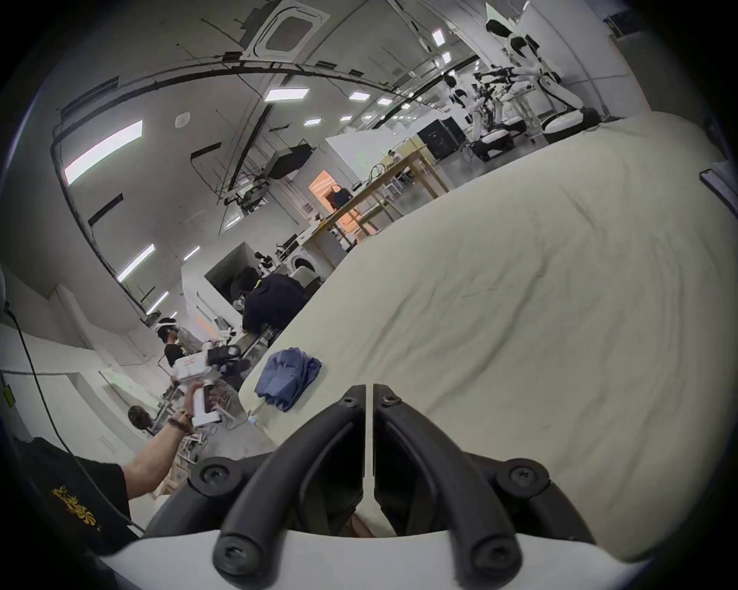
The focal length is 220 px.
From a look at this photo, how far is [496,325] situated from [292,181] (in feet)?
29.459

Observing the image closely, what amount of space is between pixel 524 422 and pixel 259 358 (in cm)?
188.1

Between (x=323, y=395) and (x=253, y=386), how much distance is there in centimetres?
50.3

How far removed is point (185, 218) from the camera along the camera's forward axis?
18.503 feet

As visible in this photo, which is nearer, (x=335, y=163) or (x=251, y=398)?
(x=251, y=398)

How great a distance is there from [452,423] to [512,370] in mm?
87

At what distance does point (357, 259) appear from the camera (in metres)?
1.161

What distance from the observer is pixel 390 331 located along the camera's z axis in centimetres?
41.7

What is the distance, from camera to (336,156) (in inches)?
242.85

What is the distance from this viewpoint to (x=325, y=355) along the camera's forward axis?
0.529m

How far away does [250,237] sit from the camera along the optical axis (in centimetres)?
667.6

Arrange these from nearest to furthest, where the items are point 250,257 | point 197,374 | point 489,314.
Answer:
point 489,314, point 197,374, point 250,257

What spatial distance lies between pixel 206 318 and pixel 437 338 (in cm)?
863.3

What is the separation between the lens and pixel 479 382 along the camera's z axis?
0.704ft

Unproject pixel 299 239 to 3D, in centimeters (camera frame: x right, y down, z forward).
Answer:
(-91.5, -73.5, 269.8)

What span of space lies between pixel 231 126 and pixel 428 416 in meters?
7.565

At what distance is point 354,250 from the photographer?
1.413 metres

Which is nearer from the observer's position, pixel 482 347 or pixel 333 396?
pixel 482 347

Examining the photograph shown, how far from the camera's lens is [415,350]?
33.1 cm

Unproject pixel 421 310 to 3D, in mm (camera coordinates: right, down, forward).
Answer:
(99, 28, 403)

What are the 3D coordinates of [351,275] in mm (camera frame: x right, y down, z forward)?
(-77, -89, 960)

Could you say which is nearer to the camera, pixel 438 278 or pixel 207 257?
pixel 438 278

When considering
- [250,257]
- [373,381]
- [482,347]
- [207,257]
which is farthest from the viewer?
[250,257]
